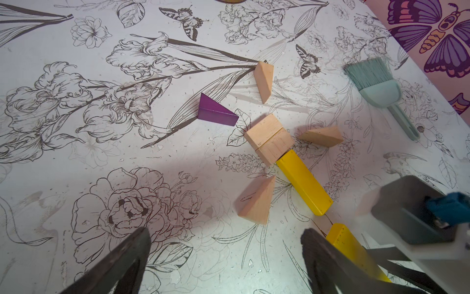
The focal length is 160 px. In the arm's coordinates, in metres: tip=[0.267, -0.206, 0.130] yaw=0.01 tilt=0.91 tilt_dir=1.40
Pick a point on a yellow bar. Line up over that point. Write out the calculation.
Yellow bar: at (307, 186)
Going straight down, the gripper lands at: (205, 230)
Gap right in the picture ≈ 0.143 m
Gap up in the picture ≈ 0.052 m
Picture right, in the arm's axes = (cos(yaw), sin(yaw)) = (cos(0.01), sin(0.01)) = (1.000, 0.010)
Picture up, in the arm's axes = (-sin(yaw), cos(yaw)) = (-0.010, 1.000)
Move = gap right · picture right + gap up · picture up = 0.143 · (1.000, 0.010) + 0.052 · (-0.010, 1.000) = (0.142, 0.053) m
Goal = tip + move = (0.267, -0.206) + (0.142, 0.053) = (0.409, -0.153) m
Length of the move = √(0.142² + 0.053²) = 0.152 m
Lined up before moving (within 0.02 m)? 0.152 ≥ 0.02, so no
